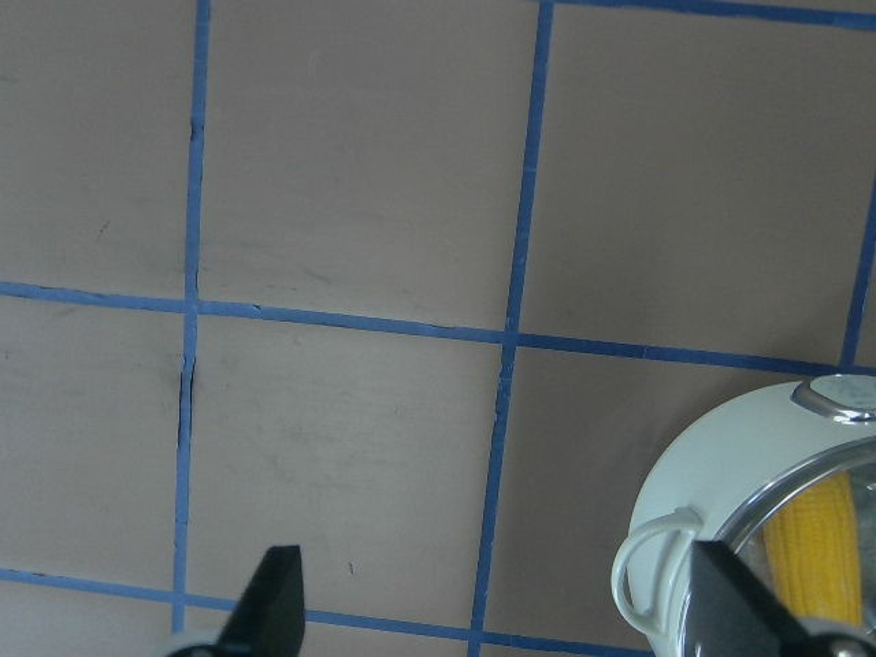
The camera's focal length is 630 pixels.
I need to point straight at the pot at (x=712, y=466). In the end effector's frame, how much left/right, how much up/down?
The sideways and vertical offset from the gripper's axis to the pot at (x=712, y=466) is 14.9 cm to the right and 4.6 cm down.
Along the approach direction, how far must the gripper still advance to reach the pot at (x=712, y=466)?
The axial distance from the jaws to the pot at (x=712, y=466) is 21.3 cm.
